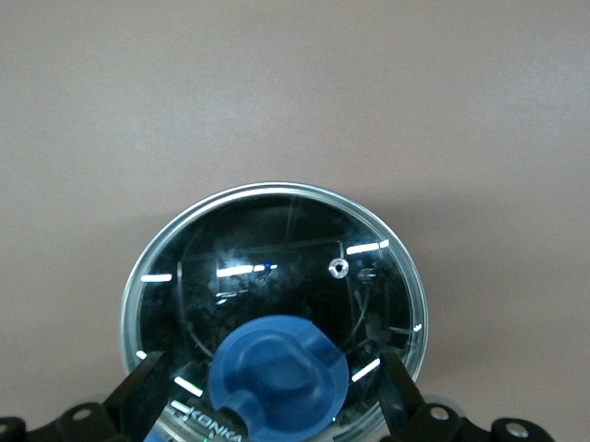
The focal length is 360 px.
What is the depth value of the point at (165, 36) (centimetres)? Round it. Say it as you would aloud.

Twenty-five centimetres

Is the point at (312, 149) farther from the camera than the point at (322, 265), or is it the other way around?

The point at (312, 149)

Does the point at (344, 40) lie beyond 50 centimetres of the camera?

No

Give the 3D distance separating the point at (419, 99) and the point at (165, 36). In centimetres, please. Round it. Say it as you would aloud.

Nineteen centimetres

